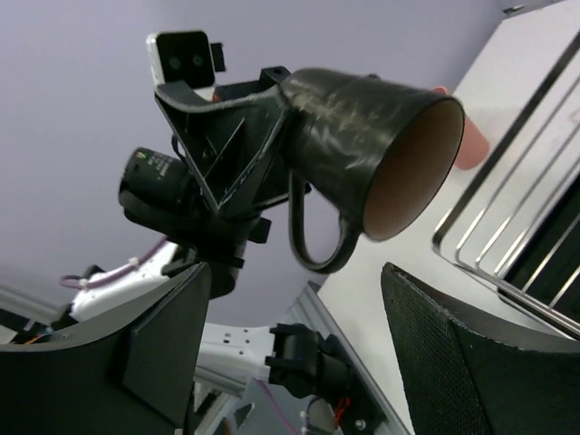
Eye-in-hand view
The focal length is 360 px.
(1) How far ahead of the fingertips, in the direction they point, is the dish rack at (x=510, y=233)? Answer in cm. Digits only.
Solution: 20.5
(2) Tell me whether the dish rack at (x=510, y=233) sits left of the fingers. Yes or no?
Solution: No
